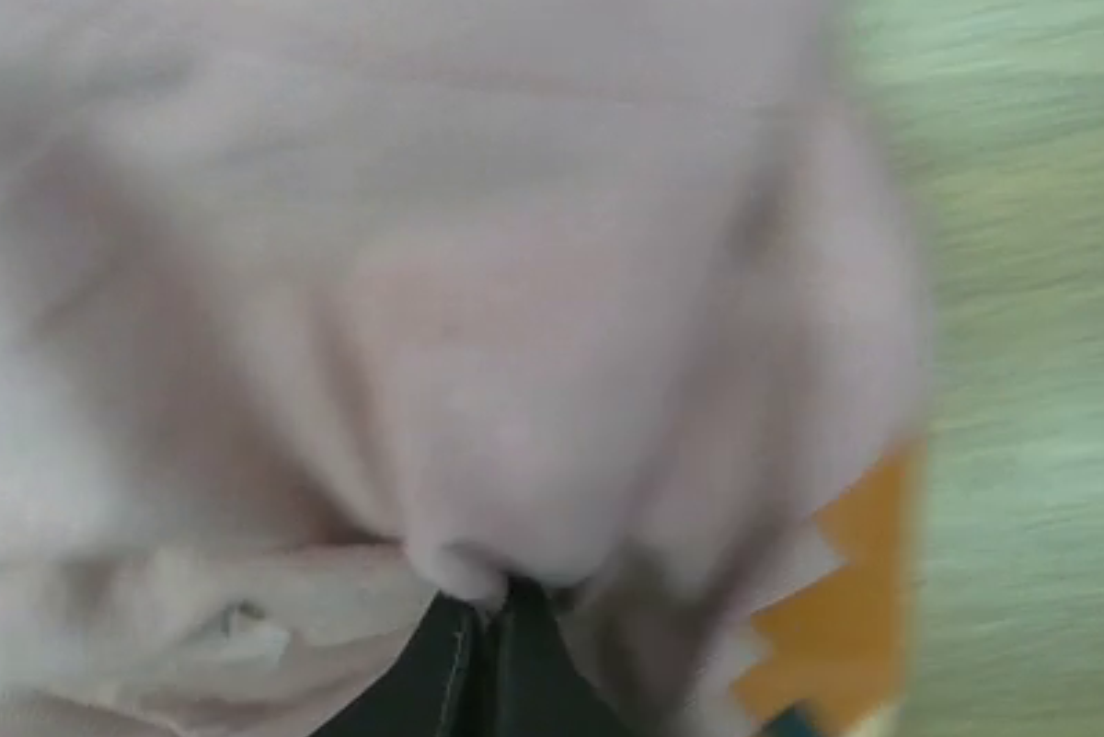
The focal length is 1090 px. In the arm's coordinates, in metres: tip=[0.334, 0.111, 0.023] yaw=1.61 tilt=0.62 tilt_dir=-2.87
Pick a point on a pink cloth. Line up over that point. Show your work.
Pink cloth: pixel (219, 227)
Where the gripper would land: (504, 583)
Gap right in the image ~ -0.038 m
Gap up in the image ~ 0.051 m
Image right, in the arm's axes = (cos(yaw), sin(yaw)) = (cos(1.61), sin(1.61)) = (-0.039, 0.999)
Image up, in the arm's axes = (-sin(yaw), cos(yaw)) = (-0.999, -0.039)
Move = gap right * image right + gap up * image up = -0.038 * (-0.039, 0.999) + 0.051 * (-0.999, -0.039) = (-0.049, -0.040) m
New position = tip + move = (0.334, 0.111) + (-0.049, -0.040) = (0.285, 0.071) m
Length of the move = sqrt((-0.049)**2 + (-0.040)**2) = 0.063 m
Lined up to begin with (within 0.02 m)? 0.063 >= 0.02, so no
